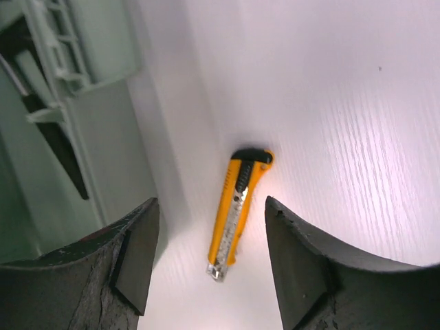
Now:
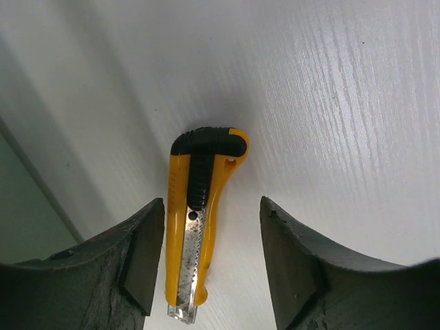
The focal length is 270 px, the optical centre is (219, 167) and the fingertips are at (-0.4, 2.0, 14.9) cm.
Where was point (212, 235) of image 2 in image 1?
[245, 214]
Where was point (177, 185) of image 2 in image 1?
[230, 177]
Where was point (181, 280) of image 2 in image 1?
[221, 245]
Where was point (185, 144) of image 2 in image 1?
[239, 154]
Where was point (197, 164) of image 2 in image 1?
[244, 166]
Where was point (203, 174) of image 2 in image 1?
[246, 172]
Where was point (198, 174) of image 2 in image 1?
[243, 172]
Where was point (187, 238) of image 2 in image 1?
[230, 214]
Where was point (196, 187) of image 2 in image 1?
[242, 180]
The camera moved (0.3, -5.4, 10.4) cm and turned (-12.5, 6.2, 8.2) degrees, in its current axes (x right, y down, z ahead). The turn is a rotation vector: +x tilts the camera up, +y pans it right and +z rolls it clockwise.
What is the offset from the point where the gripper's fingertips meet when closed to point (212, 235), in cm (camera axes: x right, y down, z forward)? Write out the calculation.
In image 1: (245, 214)
Lens distortion: small
With the camera's turn undone = (245, 214) rotated by (12.5, -6.2, -8.2) degrees = (218, 153)
Shift in y = 153 − 235 = -82 px
Pixels from centre = 153 − 167 = -14 px
Depth = (focal length × move down − pixels from centre × move ahead) ÷ shift = (270 × (-5.4) − (-14) × 10.4) ÷ (-82) = (-1458 − (-145.6)) ÷ (-82) = -1312.4 ÷ (-82) = 16.0 cm
Right of the camera = (x − centre x) × depth ÷ focal length = (212 − 219) × 16.0 ÷ 270 = -0.4 cm
Down from the camera = (y − centre y) × depth ÷ focal length = (235 − 167) × 16.0 ÷ 270 = 4.0 cm
From the fingertips = (right, down, depth) − fingertips = (-0.4, 4.0, 16.0) − (-0.4, 2.0, 14.9) = (0.0, 2.0, 1.1) cm
Would the fingertips close on that exact spot? no
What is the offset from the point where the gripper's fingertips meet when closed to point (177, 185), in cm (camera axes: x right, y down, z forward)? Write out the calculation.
In image 1: (230, 177)
Lens distortion: small
With the camera's turn undone = (230, 177) rotated by (12.5, -6.2, -8.2) degrees = (198, 118)
Shift in y = 118 − 185 = -67 px
Pixels from centre = 118 − 167 = -49 px
Depth = (focal length × move down − pixels from centre × move ahead) ÷ shift = (270 × (-5.4) − (-49) × 10.4) ÷ (-67) = (-1458 − (-509.6)) ÷ (-67) = -948.4 ÷ (-67) = 14.2 cm
Right of the camera = (x − centre x) × depth ÷ focal length = (177 − 219) × 14.2 ÷ 270 = -2.2 cm
Down from the camera = (y − centre y) × depth ÷ focal length = (185 − 167) × 14.2 ÷ 270 = 0.9 cm
From the fingertips = (right, down, depth) − fingertips = (-2.2, 0.9, 14.2) − (-0.4, 2.0, 14.9) = (-1.8, -1.1, -0.7) cm
Would the fingertips close on that exact spot? maybe
